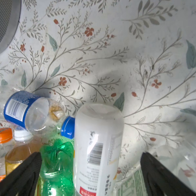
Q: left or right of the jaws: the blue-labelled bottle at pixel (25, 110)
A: left
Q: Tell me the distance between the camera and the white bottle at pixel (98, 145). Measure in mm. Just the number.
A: 125
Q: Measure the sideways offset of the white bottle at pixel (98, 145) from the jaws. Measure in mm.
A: 6 to the right
